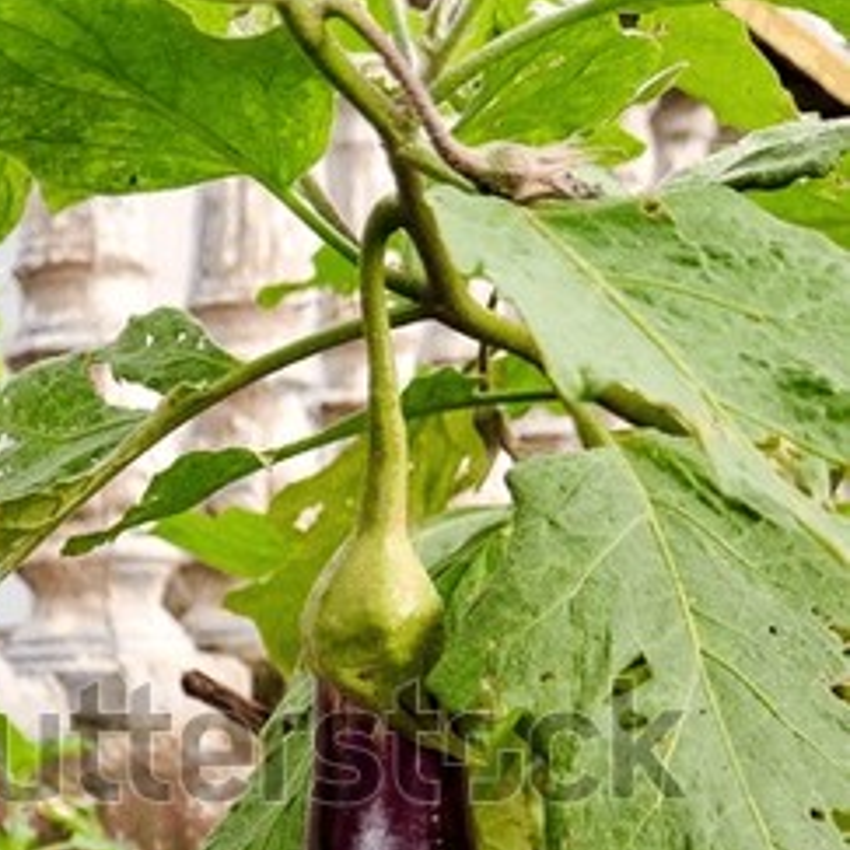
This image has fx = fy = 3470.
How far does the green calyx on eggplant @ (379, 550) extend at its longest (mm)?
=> 136 mm
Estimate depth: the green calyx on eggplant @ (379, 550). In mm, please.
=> 934 mm
